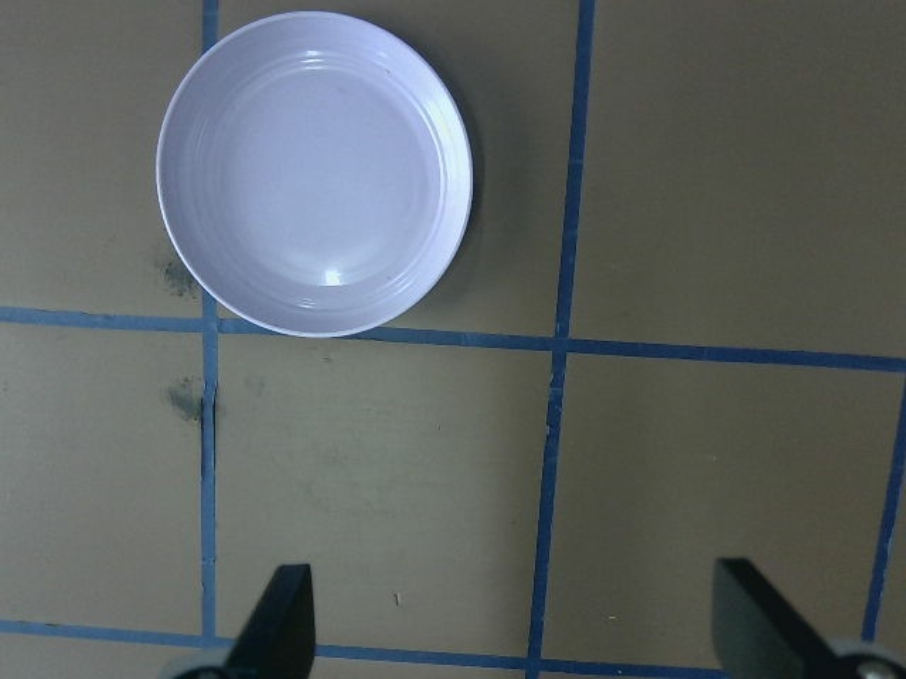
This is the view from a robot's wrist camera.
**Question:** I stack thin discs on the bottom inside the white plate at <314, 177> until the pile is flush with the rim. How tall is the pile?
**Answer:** 0.023 m

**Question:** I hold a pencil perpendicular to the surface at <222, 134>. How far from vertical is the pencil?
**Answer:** 22°

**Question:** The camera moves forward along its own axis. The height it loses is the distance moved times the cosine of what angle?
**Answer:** 9°

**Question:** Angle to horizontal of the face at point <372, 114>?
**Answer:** 2°

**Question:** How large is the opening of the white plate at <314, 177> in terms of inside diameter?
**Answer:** 0.189 m

